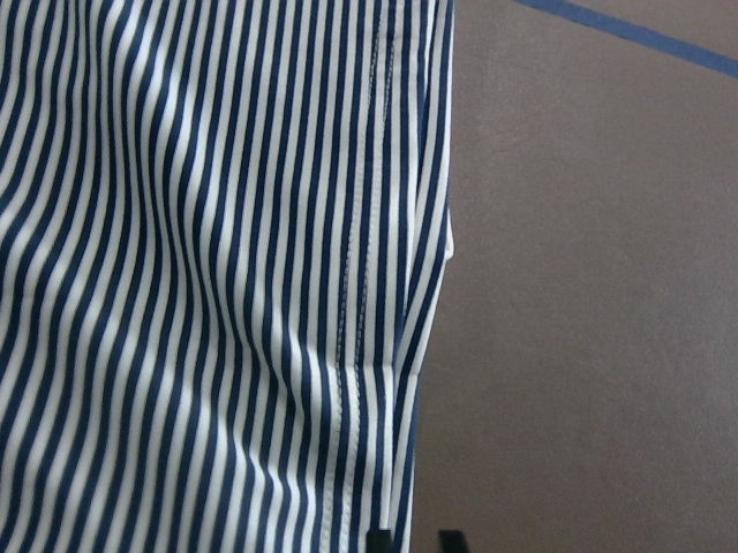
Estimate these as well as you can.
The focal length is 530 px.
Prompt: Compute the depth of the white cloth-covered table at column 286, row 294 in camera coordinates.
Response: no white cloth-covered table in this image

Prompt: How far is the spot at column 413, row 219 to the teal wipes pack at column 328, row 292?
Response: no teal wipes pack visible

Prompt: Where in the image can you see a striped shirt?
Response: column 206, row 287

